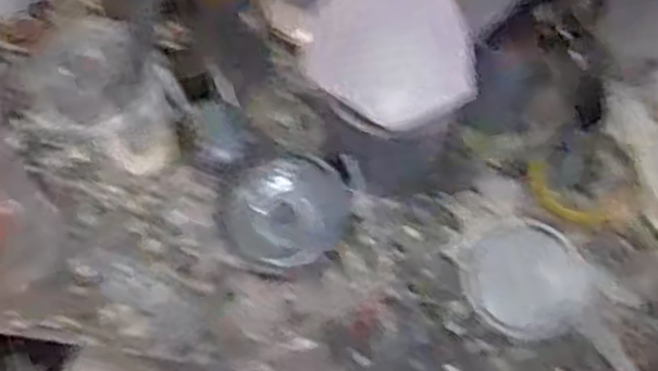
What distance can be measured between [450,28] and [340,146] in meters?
0.153

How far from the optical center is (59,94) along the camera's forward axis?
2.408ft

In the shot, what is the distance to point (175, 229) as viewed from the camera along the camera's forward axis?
69.3cm

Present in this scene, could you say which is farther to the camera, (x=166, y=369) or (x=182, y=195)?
(x=166, y=369)

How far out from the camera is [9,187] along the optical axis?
69.8 cm

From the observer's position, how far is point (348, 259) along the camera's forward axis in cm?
67.8

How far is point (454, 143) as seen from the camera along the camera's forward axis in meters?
0.703

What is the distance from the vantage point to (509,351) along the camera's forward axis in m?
0.659

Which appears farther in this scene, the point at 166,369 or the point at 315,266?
the point at 166,369

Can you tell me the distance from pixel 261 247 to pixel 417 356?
15.1cm

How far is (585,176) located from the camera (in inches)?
27.13

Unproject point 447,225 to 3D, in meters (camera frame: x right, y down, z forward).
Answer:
(0.098, 0.033, 0.686)

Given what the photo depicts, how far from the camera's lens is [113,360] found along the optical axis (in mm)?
794

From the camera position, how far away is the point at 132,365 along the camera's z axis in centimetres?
79.8

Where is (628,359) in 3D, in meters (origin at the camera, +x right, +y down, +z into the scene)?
(0.236, 0.137, 0.648)

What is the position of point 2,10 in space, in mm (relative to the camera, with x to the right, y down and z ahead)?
(-279, -149, 738)

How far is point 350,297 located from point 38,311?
0.259m

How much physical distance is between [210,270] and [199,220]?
0.043 meters

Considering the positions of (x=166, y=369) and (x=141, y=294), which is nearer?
(x=141, y=294)

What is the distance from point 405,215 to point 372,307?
0.264 feet

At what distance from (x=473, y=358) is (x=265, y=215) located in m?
0.202
